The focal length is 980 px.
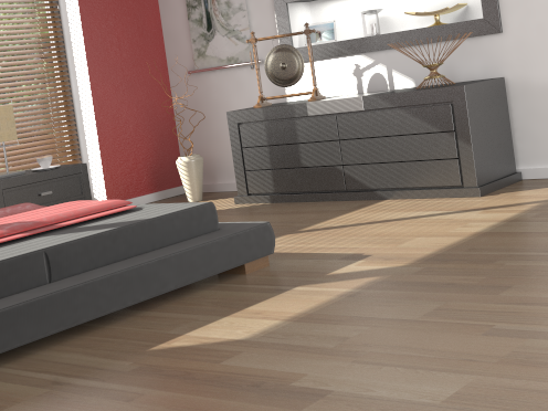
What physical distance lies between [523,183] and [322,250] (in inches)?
67.3

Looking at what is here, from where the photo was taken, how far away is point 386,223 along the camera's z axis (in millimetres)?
4894

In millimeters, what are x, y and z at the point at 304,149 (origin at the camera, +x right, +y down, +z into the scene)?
(185, -343, 6014)

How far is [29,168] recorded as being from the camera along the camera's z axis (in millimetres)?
6616

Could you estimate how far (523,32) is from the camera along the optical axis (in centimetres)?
561

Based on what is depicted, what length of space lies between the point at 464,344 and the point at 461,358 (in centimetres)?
13

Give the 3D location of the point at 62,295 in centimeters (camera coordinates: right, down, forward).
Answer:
(-71, 30, 331)

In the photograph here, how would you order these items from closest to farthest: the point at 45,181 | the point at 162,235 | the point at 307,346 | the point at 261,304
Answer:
the point at 307,346 < the point at 261,304 < the point at 162,235 < the point at 45,181

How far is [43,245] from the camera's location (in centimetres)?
352

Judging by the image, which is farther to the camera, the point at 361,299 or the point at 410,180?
the point at 410,180

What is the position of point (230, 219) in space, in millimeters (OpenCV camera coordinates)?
(-257, 79, 5764)

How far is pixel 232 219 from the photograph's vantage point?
575 cm

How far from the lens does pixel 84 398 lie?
2.71m

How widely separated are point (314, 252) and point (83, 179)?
83.4 inches

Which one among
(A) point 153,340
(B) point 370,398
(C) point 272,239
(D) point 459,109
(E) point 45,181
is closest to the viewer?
(B) point 370,398

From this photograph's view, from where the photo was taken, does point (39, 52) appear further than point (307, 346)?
Yes

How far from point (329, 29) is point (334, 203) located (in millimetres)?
1387

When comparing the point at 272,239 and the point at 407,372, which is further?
the point at 272,239

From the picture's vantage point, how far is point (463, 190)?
539cm

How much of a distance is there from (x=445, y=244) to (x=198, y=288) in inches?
41.8

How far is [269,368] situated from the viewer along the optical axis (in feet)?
9.10

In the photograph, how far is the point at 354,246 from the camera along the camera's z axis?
14.4 ft

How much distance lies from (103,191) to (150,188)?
44cm
